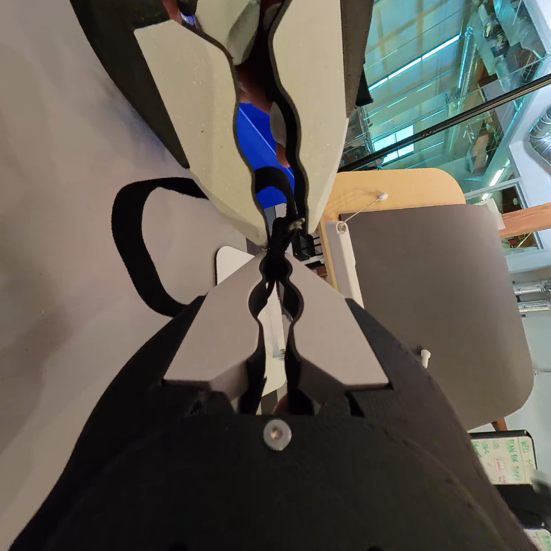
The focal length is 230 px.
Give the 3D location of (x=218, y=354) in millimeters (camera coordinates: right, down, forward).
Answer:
(-17, 24, 71)

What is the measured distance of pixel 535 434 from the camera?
3023 mm

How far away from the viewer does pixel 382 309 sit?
10.73 inches

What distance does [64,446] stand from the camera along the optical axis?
0.16 m

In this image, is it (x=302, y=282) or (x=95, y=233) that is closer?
(x=302, y=282)

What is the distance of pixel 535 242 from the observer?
302.4cm

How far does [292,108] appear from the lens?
91mm

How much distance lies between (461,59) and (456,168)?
1.98 m

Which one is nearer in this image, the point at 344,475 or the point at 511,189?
the point at 344,475

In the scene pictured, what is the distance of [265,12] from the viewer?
3.50 inches

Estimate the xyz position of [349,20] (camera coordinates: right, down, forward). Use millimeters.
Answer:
(26, -90, 81)

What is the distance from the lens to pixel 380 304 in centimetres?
27.3

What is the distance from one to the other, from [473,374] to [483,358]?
0.096ft

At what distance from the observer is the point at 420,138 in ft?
4.63

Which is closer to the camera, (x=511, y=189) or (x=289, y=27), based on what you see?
(x=289, y=27)

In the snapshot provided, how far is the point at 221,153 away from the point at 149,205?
208mm

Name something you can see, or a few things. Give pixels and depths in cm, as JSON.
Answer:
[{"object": "grey table", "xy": [59, 208], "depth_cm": 19.0}]

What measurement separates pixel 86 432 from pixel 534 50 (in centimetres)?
480.1
